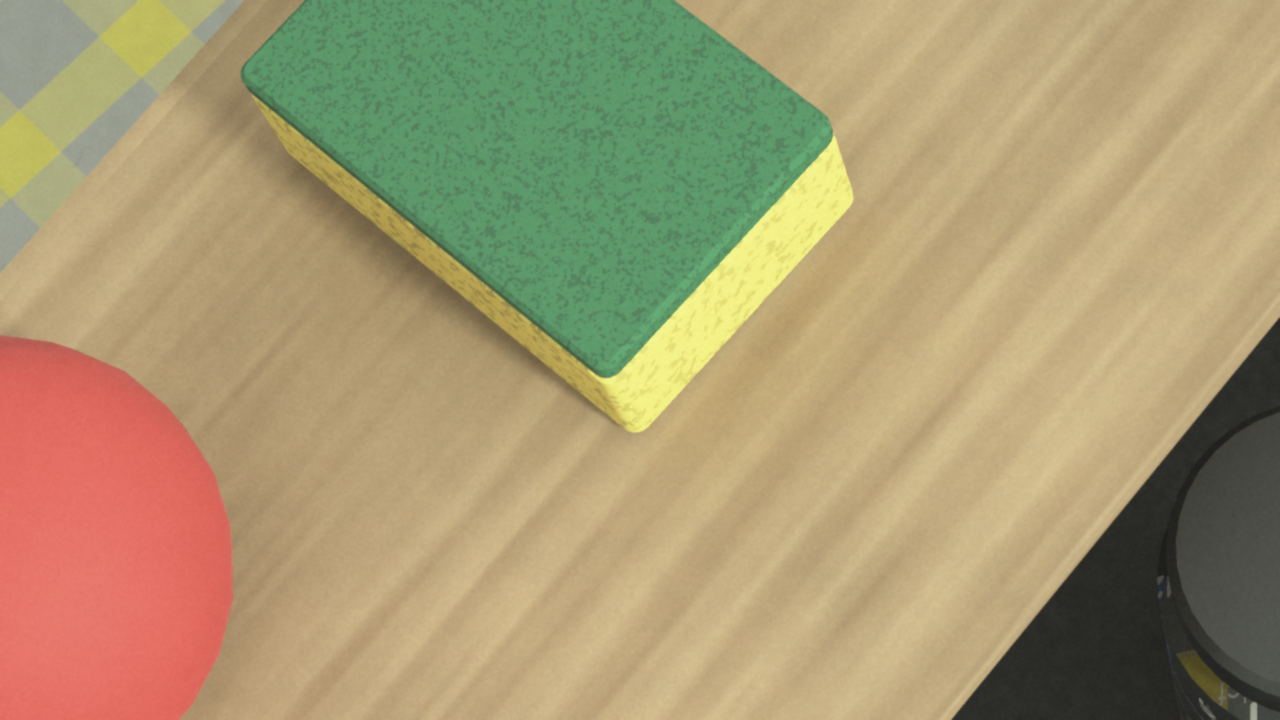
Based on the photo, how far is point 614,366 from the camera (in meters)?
0.675

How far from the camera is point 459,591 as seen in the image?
701mm

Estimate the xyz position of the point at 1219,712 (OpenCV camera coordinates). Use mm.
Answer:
(113, 69, 749)

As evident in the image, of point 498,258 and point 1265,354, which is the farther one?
point 1265,354

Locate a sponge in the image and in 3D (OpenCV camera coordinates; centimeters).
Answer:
(564,169), at (-1.4, -3.4, 68.9)

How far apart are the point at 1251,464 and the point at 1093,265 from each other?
0.207 ft

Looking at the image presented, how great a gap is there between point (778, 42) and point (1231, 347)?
0.348ft

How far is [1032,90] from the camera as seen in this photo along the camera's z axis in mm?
717

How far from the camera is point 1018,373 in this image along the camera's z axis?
27.43 inches

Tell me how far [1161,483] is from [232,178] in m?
0.228

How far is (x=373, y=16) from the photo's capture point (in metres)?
0.708

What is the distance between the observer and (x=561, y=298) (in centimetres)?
68.0

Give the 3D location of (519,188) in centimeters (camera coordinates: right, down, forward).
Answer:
(-2.2, -3.1, 69.0)

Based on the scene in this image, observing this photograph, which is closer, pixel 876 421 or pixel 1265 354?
pixel 876 421

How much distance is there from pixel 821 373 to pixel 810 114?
1.98 inches

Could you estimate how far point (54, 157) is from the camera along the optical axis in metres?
1.123

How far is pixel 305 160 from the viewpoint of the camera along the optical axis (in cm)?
73.0

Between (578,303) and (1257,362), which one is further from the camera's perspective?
(1257,362)
